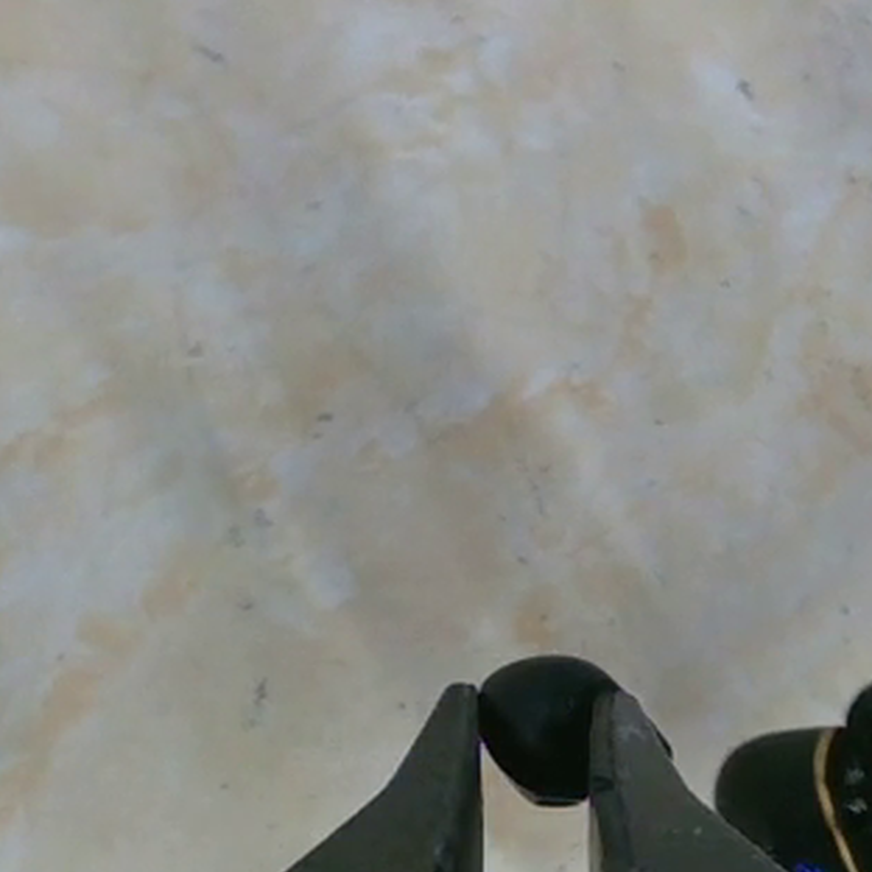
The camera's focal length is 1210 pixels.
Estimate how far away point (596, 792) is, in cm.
11.2
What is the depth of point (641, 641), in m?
0.319
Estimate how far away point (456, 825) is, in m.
0.101
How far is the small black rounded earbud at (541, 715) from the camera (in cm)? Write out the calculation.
True size: about 1.7 cm
Opposite edges: (519, 790), (558, 659)
Apparent size = sqrt((558 - 519)^2 + (790 - 659)^2) = 137 px
Distance from the camera = focal length * true size / apparent size = 1210 * 1.7 / 137 = 15.0 cm
